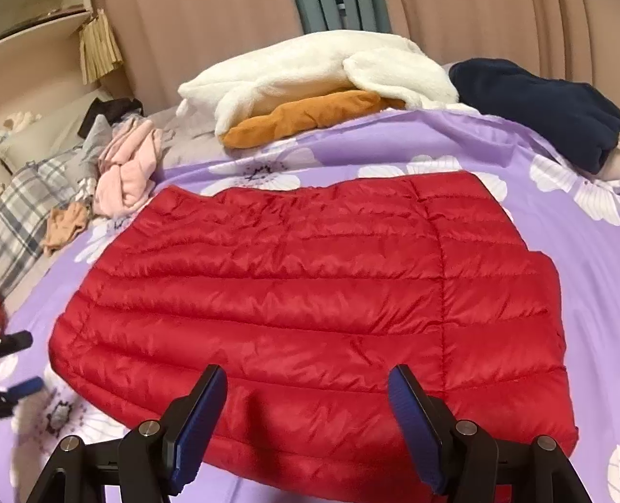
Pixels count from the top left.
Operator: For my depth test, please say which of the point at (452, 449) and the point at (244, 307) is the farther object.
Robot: the point at (244, 307)
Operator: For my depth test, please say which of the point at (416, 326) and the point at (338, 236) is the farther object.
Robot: the point at (338, 236)
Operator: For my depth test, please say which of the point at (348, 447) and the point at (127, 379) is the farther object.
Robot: the point at (127, 379)
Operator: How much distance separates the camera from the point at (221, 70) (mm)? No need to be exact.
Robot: 513 millimeters
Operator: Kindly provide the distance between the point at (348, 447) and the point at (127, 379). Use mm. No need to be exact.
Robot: 153 millimeters
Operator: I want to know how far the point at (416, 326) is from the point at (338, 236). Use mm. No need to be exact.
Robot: 86 millimeters
